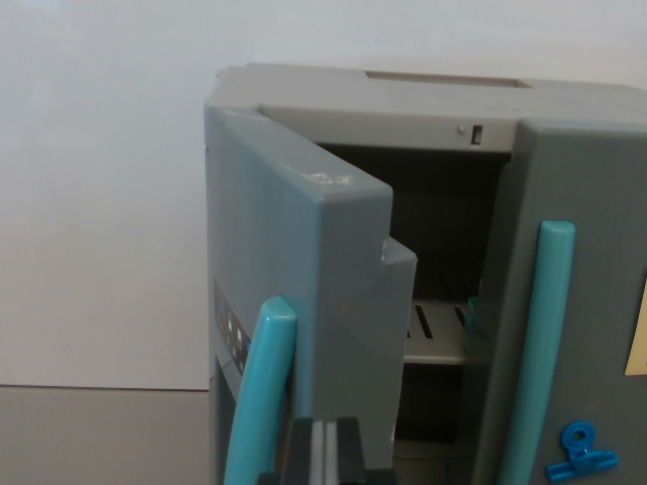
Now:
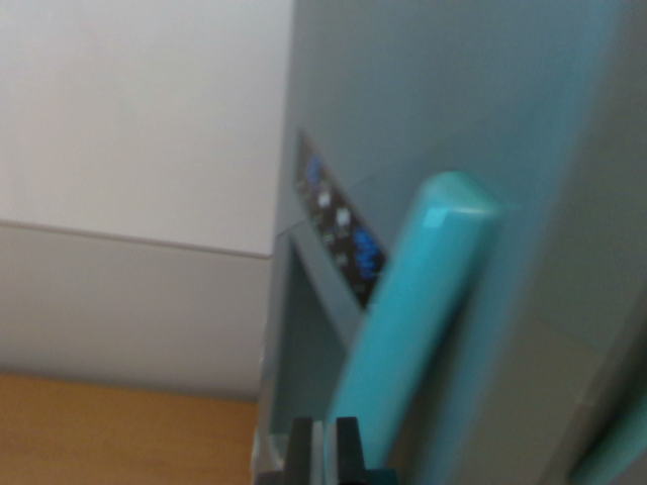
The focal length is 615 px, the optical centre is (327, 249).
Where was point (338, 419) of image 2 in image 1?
on the gripper
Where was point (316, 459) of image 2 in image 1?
on the gripper
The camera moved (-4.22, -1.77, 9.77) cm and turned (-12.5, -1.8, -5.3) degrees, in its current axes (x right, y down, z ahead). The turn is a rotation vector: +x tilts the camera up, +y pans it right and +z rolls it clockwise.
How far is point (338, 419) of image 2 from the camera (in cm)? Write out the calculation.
Match in image 1: it moves with the camera, so can't triangulate
Depth ≈ 14.8 cm
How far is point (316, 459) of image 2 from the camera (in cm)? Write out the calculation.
Match in image 1: it moves with the camera, so can't triangulate
Depth ≈ 12.9 cm
